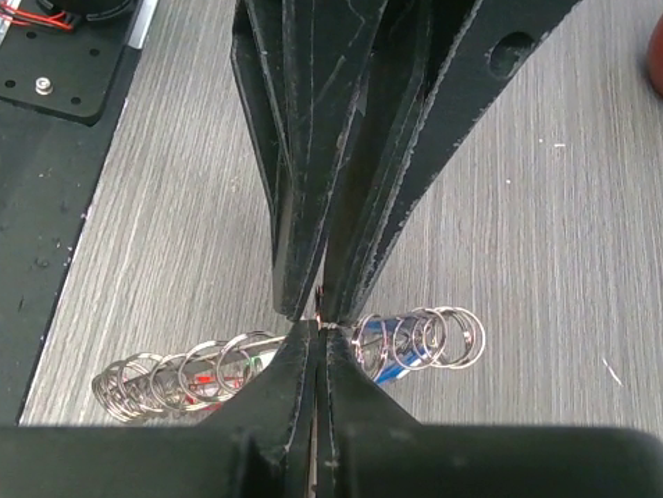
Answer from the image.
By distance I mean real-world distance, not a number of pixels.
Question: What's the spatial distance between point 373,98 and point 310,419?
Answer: 6.9 cm

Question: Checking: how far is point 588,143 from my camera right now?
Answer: 46.2 cm

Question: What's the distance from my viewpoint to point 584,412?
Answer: 36.9 cm

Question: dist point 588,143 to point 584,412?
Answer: 22.5 cm

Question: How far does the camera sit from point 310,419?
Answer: 8.6 cm

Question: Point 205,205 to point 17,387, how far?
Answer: 15.1 cm

